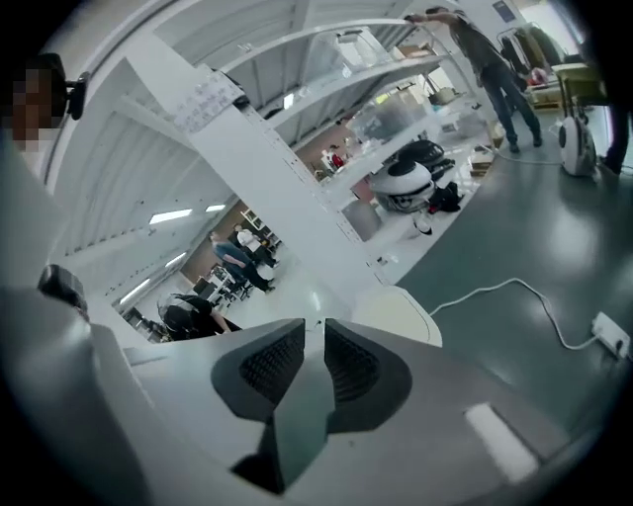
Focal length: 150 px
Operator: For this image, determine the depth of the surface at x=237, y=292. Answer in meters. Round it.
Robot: 4.10m
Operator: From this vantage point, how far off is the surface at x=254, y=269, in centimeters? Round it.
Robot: 303cm
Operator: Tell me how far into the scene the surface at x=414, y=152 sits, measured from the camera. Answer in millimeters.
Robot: 847mm
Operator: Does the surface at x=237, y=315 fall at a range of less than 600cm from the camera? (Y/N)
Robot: Y
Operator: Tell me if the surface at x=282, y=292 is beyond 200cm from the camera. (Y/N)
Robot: Y
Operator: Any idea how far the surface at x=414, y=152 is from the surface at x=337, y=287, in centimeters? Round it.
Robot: 107cm
